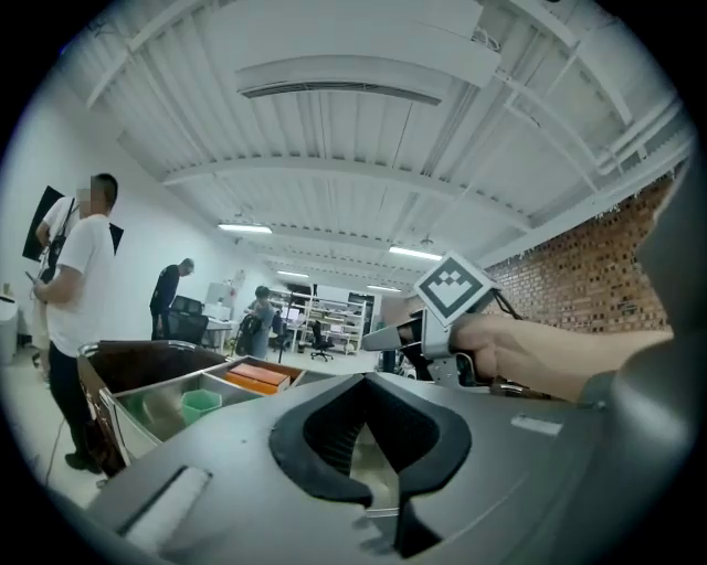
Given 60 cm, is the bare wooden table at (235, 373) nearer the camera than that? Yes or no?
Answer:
no bare wooden table visible
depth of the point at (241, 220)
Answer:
306 cm
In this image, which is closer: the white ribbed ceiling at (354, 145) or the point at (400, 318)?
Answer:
the white ribbed ceiling at (354, 145)
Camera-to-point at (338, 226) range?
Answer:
304 cm
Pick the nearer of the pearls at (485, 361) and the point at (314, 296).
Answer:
not in frame
